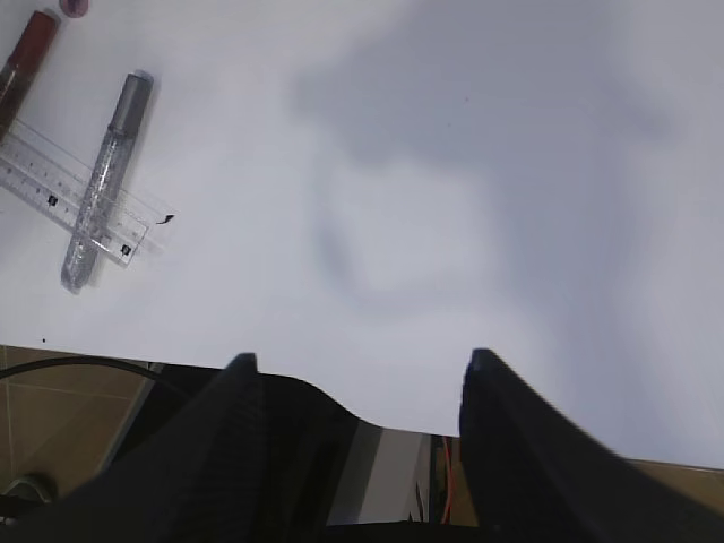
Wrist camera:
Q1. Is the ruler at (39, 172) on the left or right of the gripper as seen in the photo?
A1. left

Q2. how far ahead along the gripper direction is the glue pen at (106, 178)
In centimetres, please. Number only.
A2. 20.2

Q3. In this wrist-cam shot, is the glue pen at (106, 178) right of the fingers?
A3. No

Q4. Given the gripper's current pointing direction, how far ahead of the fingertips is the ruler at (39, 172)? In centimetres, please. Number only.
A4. 21.2

